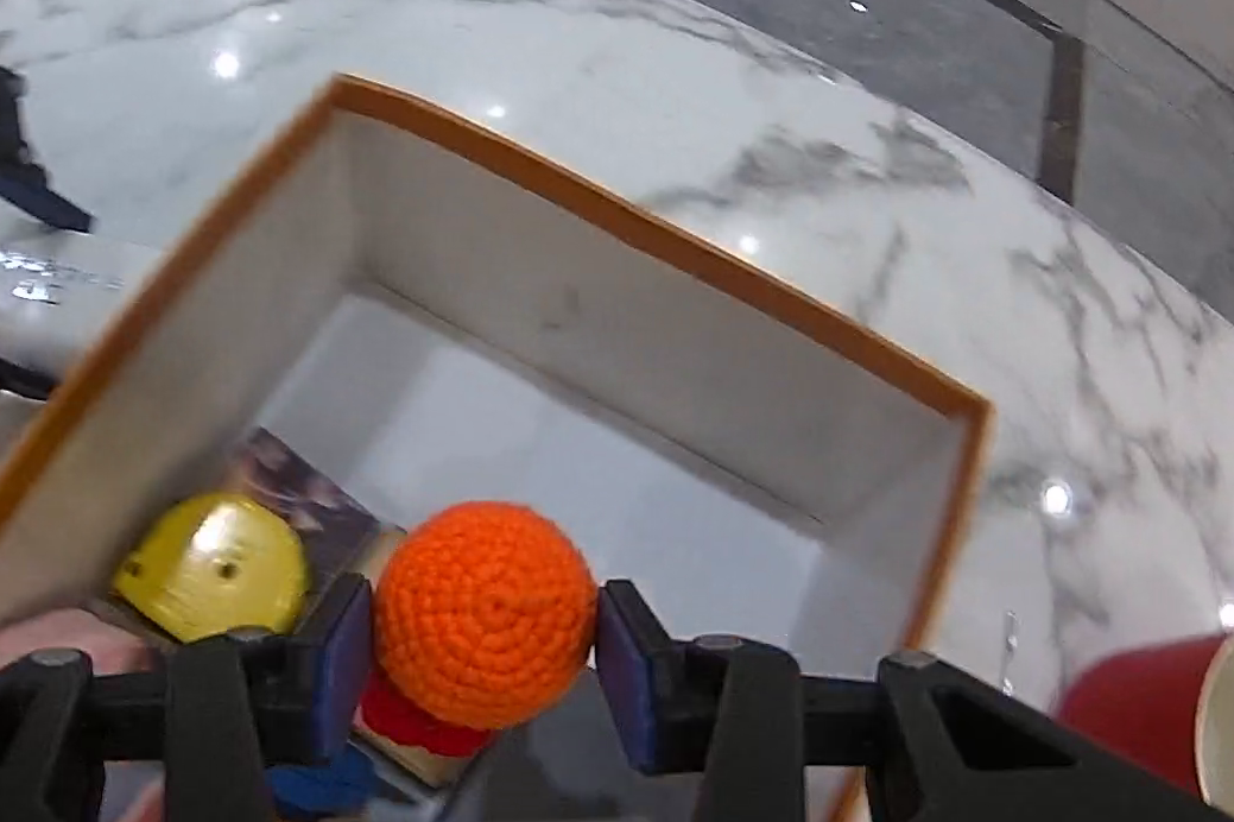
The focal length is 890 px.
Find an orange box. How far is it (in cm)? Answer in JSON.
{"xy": [955, 446], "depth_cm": 22.4}
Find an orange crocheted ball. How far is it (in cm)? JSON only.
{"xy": [486, 618], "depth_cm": 12.2}
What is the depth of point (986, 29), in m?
1.071
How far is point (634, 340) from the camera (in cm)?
28.0
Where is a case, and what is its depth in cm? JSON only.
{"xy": [52, 279], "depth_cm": 31.0}
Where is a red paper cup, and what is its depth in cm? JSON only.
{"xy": [1216, 731], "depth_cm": 20.2}
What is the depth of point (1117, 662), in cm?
27.2
